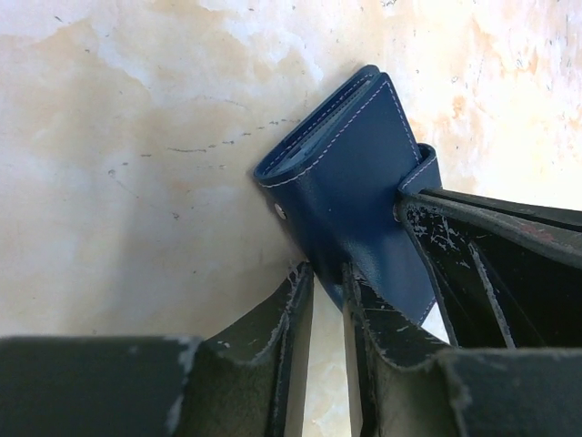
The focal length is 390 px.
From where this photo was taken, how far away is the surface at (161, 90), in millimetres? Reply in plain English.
The range from the camera to the surface at (161, 90) is 115 mm.
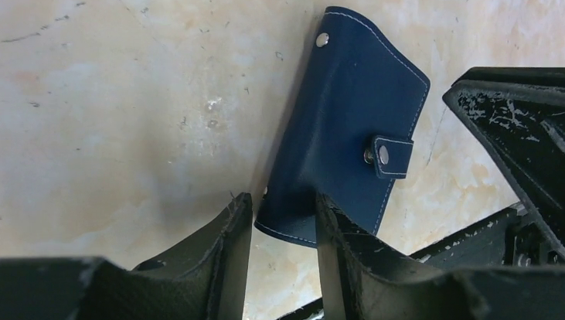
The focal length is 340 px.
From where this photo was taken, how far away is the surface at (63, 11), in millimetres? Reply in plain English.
The range from the camera to the surface at (63, 11) is 106 mm.
